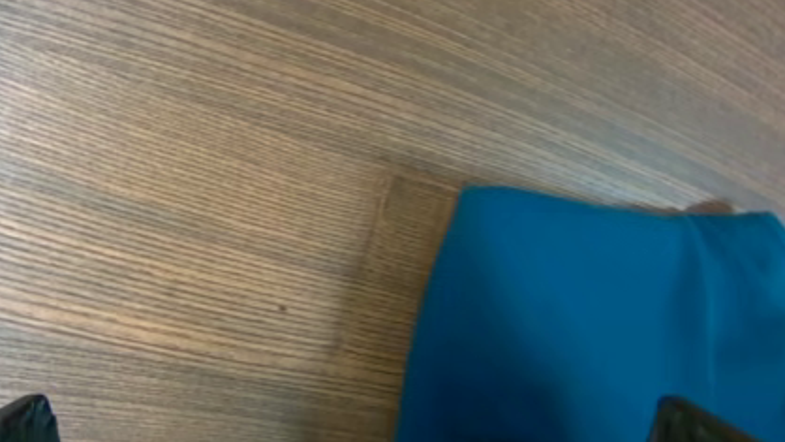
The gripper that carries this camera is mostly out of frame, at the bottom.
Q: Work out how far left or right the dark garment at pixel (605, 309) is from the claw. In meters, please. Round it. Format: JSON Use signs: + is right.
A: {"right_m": 0.13}
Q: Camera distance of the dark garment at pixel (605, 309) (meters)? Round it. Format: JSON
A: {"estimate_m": 0.31}
